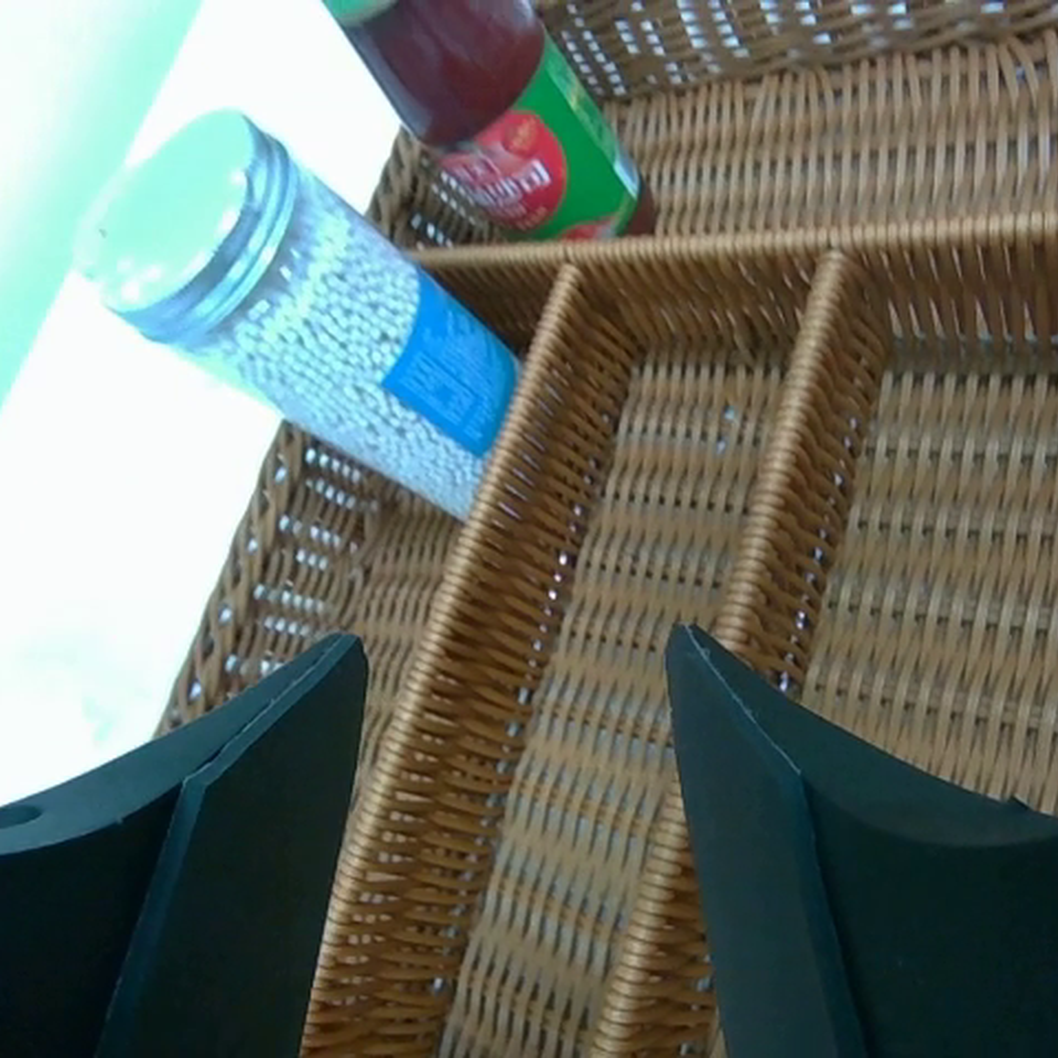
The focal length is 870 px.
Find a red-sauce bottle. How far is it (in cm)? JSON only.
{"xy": [474, 76], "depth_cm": 25.2}
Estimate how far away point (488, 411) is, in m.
0.27
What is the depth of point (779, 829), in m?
0.08
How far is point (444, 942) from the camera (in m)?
0.26
